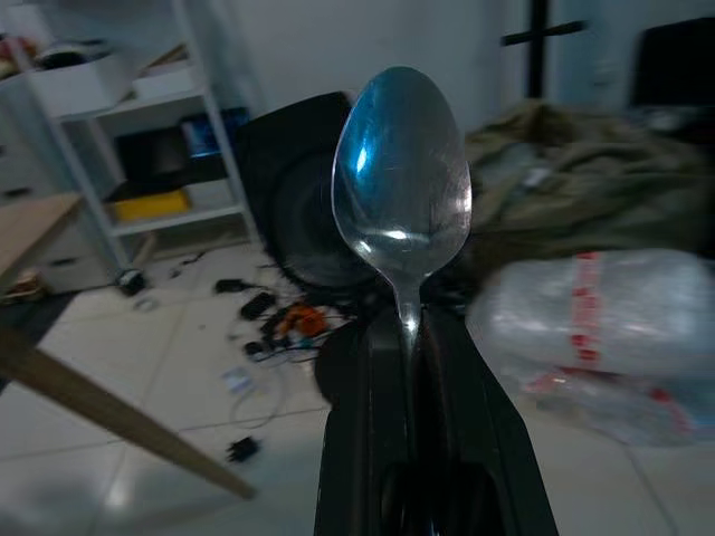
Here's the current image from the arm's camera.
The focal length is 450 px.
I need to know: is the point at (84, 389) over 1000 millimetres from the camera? No.
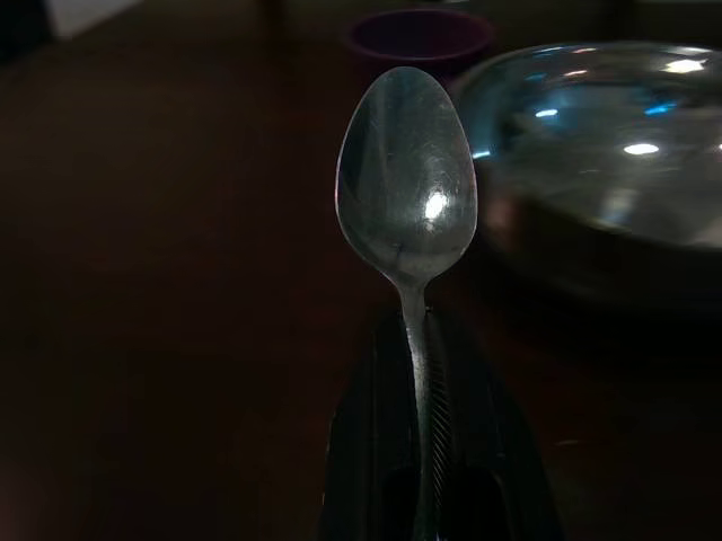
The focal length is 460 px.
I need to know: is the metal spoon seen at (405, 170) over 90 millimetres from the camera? Yes.
